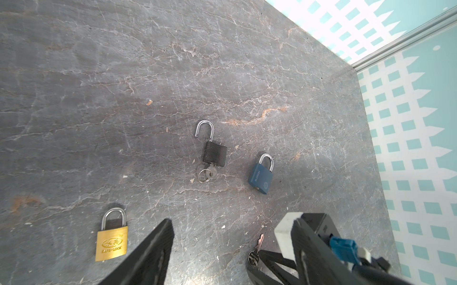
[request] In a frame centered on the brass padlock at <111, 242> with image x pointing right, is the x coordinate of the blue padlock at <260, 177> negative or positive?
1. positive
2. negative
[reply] 1
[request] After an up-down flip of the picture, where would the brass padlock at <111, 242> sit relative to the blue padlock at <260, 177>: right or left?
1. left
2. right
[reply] 1
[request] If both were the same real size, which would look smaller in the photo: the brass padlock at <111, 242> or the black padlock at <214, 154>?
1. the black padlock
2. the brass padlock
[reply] 1
